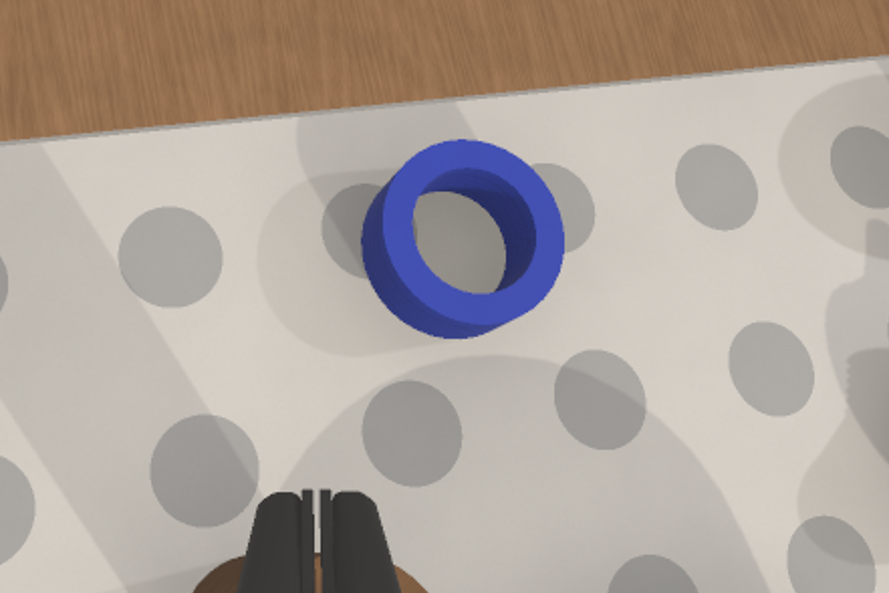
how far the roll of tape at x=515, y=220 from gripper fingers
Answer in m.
0.173

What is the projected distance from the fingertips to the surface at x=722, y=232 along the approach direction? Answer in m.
0.185

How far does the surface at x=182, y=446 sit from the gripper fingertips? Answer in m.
0.142

